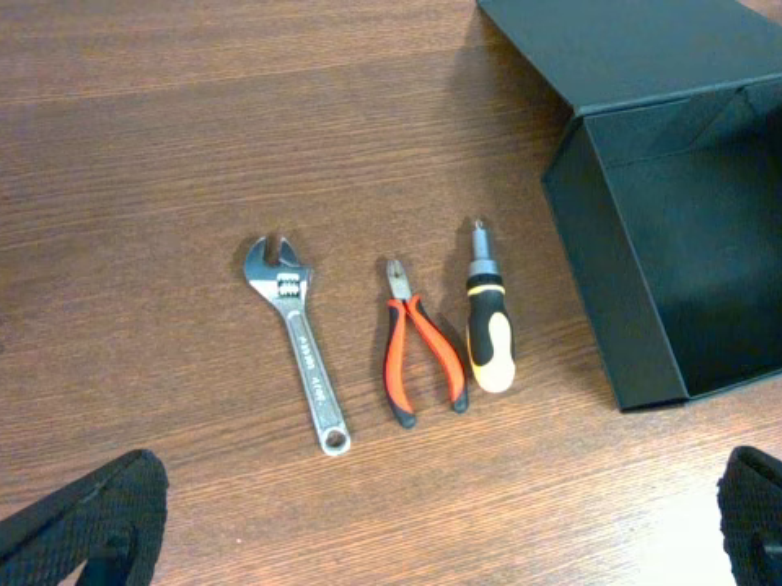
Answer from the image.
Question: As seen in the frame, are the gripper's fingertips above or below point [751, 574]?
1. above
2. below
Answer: 1. above

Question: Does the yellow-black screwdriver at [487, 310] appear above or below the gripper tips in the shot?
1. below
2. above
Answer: 2. above

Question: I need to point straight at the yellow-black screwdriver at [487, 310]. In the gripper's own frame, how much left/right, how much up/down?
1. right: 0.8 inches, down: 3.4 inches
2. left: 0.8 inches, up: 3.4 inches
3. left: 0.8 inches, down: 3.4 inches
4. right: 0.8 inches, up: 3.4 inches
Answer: 1. right: 0.8 inches, down: 3.4 inches

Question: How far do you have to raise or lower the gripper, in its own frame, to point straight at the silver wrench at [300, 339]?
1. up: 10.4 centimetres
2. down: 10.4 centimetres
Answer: 2. down: 10.4 centimetres

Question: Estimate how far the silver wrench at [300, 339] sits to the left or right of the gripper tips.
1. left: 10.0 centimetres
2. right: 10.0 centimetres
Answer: 1. left: 10.0 centimetres

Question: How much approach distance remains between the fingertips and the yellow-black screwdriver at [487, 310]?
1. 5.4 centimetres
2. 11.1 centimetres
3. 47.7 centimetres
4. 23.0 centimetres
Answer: 4. 23.0 centimetres

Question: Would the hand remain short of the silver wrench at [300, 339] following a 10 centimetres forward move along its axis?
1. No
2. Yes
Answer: 2. Yes

